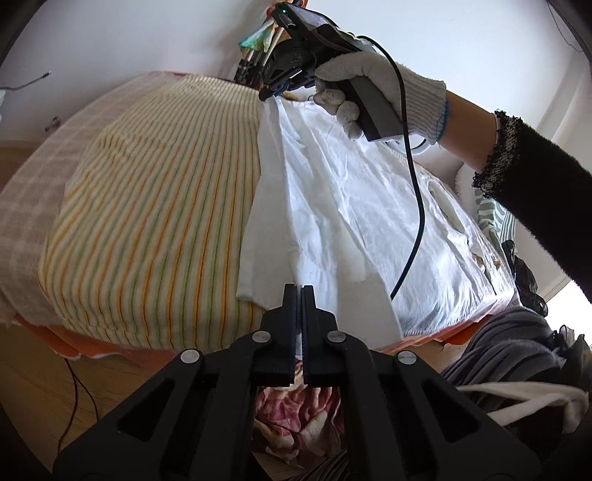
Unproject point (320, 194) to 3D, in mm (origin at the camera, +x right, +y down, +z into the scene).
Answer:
(25, -41, 242)

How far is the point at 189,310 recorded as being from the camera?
12.7 centimetres

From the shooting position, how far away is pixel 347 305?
16.4 cm

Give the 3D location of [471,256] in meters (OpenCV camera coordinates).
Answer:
(0.389, 0.053, 0.398)

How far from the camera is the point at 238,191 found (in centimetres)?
21.2

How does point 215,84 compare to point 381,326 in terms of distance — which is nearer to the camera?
point 381,326

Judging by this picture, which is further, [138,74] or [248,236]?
[138,74]

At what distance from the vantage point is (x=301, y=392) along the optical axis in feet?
1.385

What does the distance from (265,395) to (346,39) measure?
568mm

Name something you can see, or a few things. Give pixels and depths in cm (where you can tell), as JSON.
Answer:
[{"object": "small white garment", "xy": [333, 207], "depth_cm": 23.3}, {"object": "yellow striped blanket", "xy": [155, 207], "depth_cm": 15.8}, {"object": "black cable", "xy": [421, 212]}]

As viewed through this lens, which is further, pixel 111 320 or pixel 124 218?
pixel 124 218

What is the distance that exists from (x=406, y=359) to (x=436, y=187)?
585 mm

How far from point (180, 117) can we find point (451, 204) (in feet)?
1.989

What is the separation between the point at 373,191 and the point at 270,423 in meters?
0.479

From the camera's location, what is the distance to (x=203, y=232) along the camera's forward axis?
16.4 centimetres

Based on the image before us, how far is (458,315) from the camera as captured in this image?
258mm

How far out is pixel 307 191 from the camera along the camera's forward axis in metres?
0.238

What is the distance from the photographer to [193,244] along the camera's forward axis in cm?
15.4
